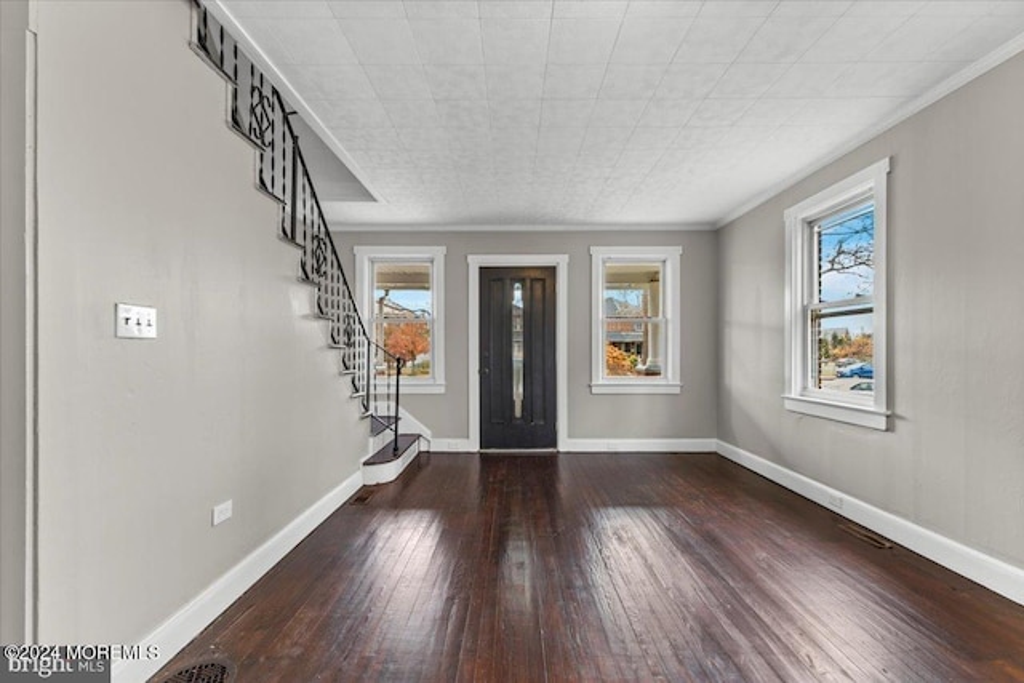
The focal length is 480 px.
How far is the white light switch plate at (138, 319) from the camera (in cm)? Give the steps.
Endpoints: (114, 321), (157, 321)
Actual size ≈ 15.7 cm
Size in pixels = 157 - 114 = 43 px
Depth = focal length × actual size / size in pixels = 480 × 15.7 / 43 = 175.3 cm
